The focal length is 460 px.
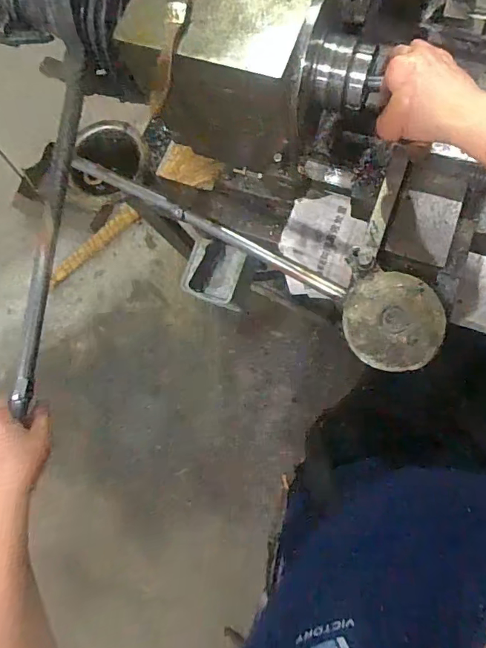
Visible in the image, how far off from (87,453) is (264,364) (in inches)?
22.65

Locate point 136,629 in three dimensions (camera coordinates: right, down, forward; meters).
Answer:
(-0.261, 0.762, 1.285)

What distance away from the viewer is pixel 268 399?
4.545ft

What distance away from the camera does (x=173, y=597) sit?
4.285ft

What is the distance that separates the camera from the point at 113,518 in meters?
1.38

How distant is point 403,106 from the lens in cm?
36.8

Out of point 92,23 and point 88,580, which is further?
point 88,580

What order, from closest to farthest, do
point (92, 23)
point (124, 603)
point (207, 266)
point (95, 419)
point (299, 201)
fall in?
point (92, 23) → point (299, 201) → point (207, 266) → point (124, 603) → point (95, 419)

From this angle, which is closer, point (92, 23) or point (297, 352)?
point (92, 23)

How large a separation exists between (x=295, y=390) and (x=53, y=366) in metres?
0.75

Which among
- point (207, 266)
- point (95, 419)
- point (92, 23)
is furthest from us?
point (95, 419)

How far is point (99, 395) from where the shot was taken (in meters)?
1.48

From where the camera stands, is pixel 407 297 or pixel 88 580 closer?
pixel 407 297

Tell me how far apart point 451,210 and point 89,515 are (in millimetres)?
1293

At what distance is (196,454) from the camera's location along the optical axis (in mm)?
1410

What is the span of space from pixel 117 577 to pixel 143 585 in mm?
74

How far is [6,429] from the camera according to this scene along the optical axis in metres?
0.47

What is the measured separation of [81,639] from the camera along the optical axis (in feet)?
4.23

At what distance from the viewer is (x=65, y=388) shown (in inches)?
58.49

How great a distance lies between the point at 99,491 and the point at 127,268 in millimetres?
657

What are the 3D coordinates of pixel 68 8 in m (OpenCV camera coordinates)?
(-0.190, -0.345, 0.479)

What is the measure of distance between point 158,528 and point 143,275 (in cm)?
73.6

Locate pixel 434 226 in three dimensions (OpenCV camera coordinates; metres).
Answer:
(0.209, -0.107, 0.471)
